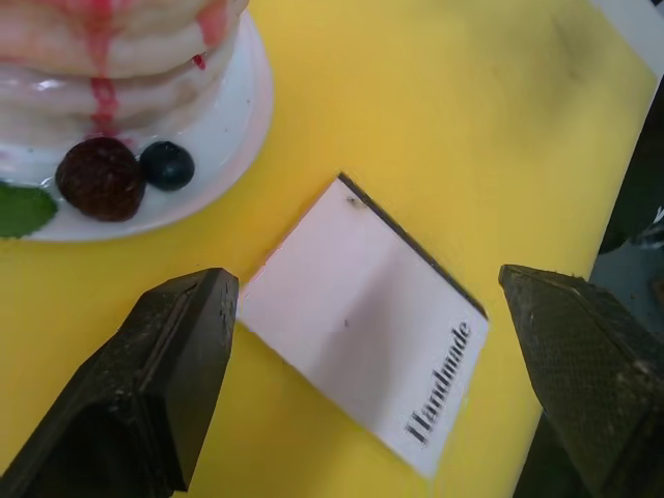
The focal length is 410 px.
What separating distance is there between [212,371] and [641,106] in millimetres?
352

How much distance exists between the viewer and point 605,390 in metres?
0.06

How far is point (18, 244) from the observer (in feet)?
0.33

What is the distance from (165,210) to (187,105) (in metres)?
0.03

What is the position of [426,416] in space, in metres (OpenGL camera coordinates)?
(0.029, -0.052, -0.128)

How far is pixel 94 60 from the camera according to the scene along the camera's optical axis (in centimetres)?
7.6

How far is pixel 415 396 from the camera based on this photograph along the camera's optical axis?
0.13 meters

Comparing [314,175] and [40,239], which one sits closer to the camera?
[40,239]

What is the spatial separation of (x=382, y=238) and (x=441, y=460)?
0.246ft

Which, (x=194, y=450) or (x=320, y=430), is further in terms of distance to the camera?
(x=320, y=430)

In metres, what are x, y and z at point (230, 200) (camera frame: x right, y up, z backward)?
(-0.031, 0.015, -0.125)

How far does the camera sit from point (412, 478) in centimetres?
12.4

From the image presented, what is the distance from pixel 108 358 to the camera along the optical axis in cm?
6.2

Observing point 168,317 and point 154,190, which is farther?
point 154,190

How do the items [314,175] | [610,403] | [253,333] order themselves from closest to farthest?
[610,403]
[253,333]
[314,175]

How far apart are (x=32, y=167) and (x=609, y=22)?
0.39 meters

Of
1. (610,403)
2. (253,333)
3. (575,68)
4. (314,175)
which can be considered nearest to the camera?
(610,403)

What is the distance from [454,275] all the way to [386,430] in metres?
0.06

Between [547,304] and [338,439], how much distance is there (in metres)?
0.07

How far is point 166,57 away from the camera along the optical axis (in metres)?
0.08

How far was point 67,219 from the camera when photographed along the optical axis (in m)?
0.09

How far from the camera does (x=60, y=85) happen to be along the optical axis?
81 mm

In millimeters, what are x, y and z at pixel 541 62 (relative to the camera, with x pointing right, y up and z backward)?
(126, 112, -246)
